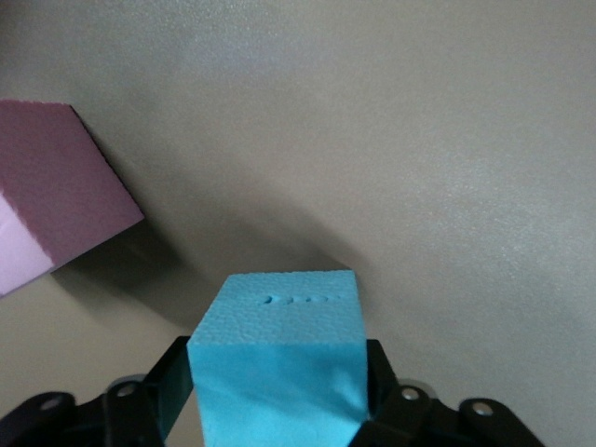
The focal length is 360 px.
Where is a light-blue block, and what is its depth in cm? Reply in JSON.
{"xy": [277, 344], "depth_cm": 11.3}
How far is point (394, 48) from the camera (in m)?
0.14
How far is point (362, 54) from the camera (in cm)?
14.4
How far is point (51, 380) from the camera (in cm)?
19.7
